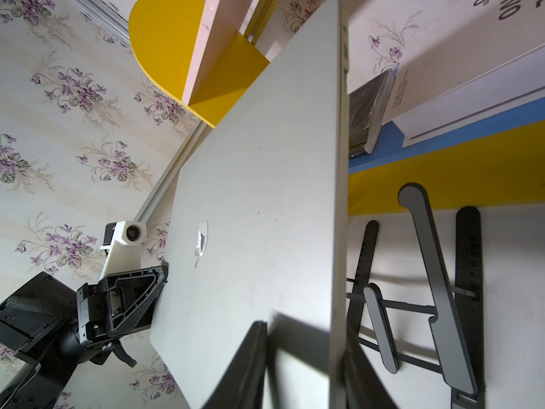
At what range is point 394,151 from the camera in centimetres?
29.2

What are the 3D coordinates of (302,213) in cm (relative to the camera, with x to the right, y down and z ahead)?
(1.3, 0.3, 9.4)

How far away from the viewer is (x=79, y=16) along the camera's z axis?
68.6 cm

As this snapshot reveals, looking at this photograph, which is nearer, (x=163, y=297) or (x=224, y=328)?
(x=224, y=328)

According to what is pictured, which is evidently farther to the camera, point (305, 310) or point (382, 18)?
point (382, 18)

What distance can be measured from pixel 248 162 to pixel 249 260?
0.059m

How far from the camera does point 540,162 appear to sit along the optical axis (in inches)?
9.88

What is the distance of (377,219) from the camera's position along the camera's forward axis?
0.447 meters

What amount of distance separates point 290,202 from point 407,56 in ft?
1.033

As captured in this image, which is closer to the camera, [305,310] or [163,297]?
[305,310]

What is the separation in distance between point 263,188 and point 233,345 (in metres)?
0.077

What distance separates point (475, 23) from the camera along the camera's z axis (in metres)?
0.211

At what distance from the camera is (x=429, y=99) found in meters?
0.218

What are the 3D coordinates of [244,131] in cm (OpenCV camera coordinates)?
(-1.9, -4.9, 16.9)

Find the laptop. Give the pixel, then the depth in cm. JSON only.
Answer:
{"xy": [260, 194], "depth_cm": 12.7}

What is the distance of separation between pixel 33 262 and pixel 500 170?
3.191 ft

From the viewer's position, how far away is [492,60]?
6.91 inches

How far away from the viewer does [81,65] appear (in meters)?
0.685
